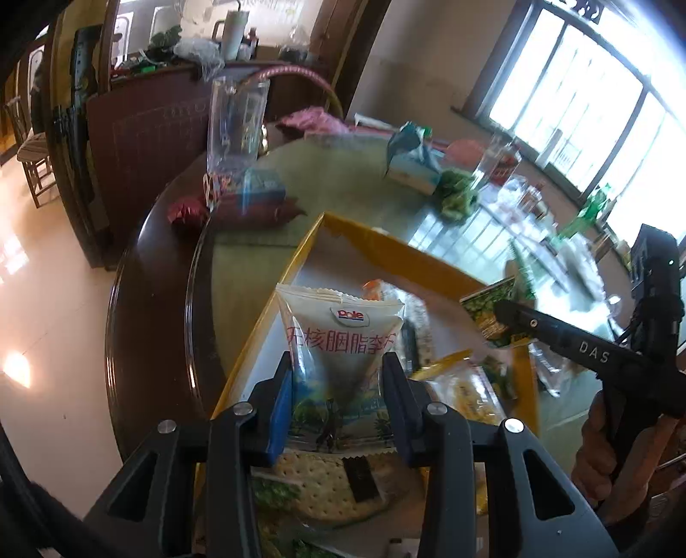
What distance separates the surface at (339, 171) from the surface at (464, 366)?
roughly 31.9 cm
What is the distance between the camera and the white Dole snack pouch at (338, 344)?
roughly 10.5 cm
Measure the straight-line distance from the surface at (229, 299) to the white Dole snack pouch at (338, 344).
roughly 12.6 cm
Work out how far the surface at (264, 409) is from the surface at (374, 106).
roughly 200.5 cm
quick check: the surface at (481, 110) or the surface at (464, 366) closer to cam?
the surface at (464, 366)
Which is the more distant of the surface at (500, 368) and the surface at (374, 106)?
the surface at (374, 106)
